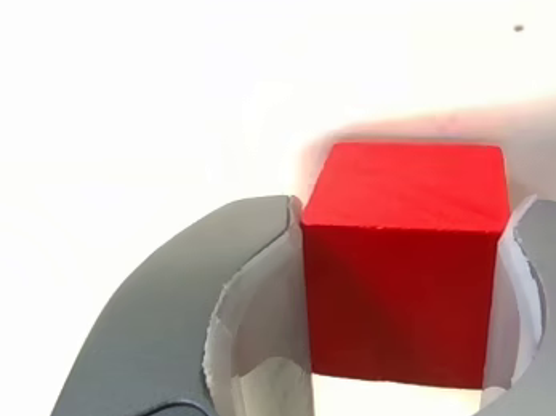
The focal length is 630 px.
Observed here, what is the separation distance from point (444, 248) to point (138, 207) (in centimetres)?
10.4

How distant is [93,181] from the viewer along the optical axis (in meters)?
0.187

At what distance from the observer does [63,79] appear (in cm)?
17.2

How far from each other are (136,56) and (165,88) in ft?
0.034

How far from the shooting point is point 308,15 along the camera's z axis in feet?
0.483

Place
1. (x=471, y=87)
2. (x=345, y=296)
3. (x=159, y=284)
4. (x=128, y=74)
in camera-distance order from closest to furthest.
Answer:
1. (x=159, y=284)
2. (x=345, y=296)
3. (x=471, y=87)
4. (x=128, y=74)

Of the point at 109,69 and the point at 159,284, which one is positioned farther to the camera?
the point at 109,69

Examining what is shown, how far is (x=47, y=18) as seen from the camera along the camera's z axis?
0.164m

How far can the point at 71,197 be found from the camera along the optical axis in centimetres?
19.2

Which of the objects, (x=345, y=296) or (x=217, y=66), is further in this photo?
(x=217, y=66)

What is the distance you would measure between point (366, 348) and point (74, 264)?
0.117 metres

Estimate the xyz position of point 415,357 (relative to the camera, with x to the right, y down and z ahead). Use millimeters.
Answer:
(28, 30, 123)

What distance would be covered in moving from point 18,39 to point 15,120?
0.025 m

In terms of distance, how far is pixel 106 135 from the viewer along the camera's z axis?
0.178 meters

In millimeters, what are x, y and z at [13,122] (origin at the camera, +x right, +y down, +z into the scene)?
(-75, -24, 183)

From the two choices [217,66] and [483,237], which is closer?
[483,237]

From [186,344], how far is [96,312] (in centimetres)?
14.2

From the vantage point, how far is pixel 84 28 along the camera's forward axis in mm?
163

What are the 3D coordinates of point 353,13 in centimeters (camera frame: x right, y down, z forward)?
(1.7, -4.4, 14.4)

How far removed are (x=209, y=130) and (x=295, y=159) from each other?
0.079 ft

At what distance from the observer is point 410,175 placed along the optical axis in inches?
5.25

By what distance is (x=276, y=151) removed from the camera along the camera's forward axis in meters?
0.166

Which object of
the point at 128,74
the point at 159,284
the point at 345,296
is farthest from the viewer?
the point at 128,74
